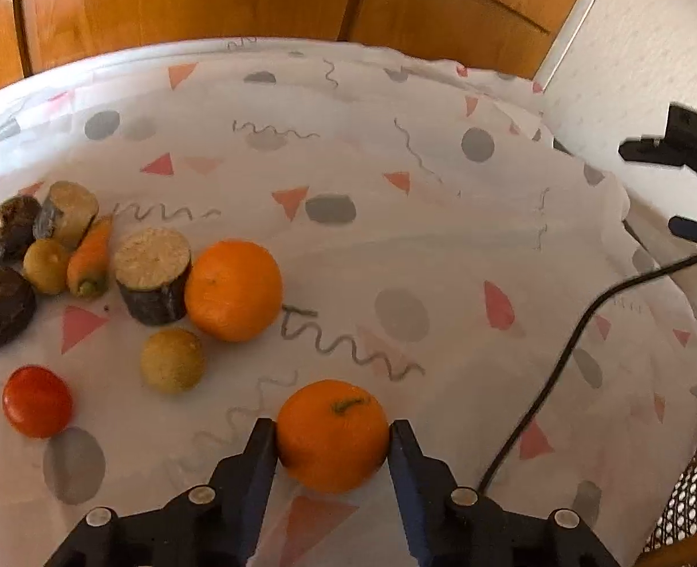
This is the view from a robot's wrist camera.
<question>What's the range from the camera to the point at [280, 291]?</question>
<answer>About 0.143 m</answer>
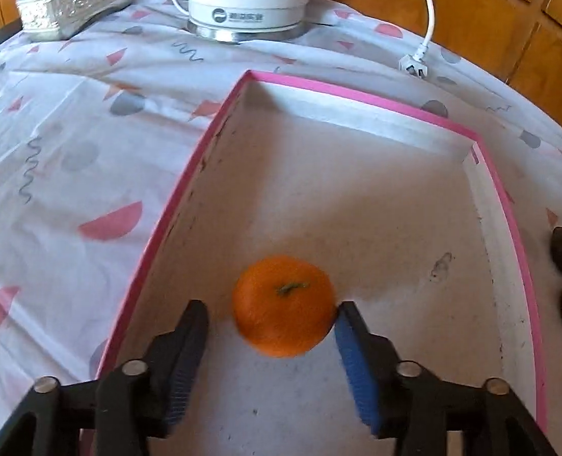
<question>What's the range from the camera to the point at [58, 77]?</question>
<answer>About 0.235 m</answer>
